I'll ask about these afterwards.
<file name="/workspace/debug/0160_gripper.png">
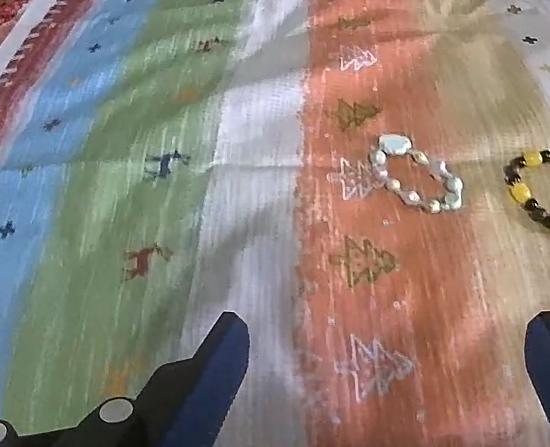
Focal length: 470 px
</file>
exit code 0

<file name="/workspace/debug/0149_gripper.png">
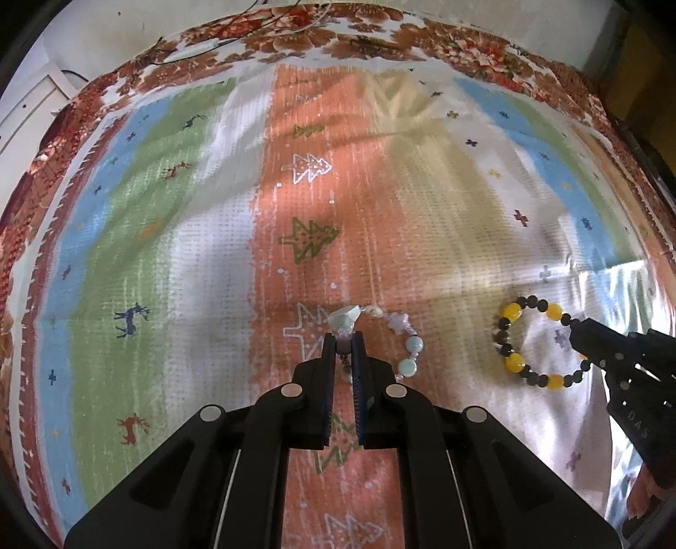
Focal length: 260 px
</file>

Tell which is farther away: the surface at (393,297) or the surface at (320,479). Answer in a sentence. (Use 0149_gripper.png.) Of the two, the surface at (393,297) and the surface at (320,479), the farther is the surface at (393,297).
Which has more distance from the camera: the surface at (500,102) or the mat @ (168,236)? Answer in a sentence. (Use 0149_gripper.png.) Out of the mat @ (168,236) and the surface at (500,102), the one further from the camera is the surface at (500,102).
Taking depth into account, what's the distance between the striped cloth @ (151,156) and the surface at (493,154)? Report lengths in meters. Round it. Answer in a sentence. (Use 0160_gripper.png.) The striped cloth @ (151,156) and the surface at (493,154) are 0.26 m apart.
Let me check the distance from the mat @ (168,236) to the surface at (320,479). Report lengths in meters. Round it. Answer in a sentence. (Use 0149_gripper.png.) Going straight from the mat @ (168,236) to the surface at (320,479) covers 0.20 m.
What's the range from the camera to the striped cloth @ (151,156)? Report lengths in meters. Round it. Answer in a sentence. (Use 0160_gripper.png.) The z-distance from the camera to the striped cloth @ (151,156) is 0.35 m.
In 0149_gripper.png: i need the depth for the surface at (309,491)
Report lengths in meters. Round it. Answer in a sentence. The surface at (309,491) appears at a camera distance of 0.11 m.
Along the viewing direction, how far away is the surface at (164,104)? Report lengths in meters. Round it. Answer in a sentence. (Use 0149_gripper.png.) The distance from the camera to the surface at (164,104) is 0.28 m.
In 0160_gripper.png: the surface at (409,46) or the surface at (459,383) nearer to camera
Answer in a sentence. In the comparison between the surface at (409,46) and the surface at (459,383), the closer to the camera is the surface at (459,383).
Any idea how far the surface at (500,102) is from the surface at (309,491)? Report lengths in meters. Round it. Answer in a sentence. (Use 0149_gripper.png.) In the real scene, the surface at (500,102) and the surface at (309,491) are separated by 0.58 m, point to point.
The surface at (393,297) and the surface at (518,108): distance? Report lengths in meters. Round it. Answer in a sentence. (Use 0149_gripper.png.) In the real scene, the surface at (393,297) and the surface at (518,108) are separated by 0.48 m, point to point.
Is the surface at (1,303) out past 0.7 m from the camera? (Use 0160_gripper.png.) No
